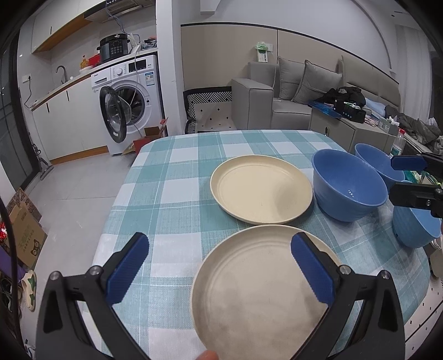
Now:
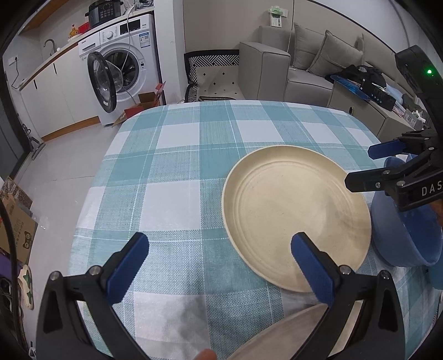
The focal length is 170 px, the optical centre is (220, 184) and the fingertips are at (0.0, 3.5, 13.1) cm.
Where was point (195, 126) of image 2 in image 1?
[195, 149]
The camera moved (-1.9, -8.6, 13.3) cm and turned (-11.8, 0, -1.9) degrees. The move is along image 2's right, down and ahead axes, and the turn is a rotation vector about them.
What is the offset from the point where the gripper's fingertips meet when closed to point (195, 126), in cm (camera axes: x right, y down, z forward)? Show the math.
In image 1: (195, 149)
Lens distortion: too large to triangulate
Depth ≈ 31.4 cm
Right of the camera ≈ -4.7 cm
Down from the camera ≈ -11.2 cm
Offset = (right, down, depth) - fingertips = (-4.7, -11.2, 31.4) - (0.0, 3.5, 13.1) = (-4.7, -14.7, 18.3) cm
Between the fingers? no
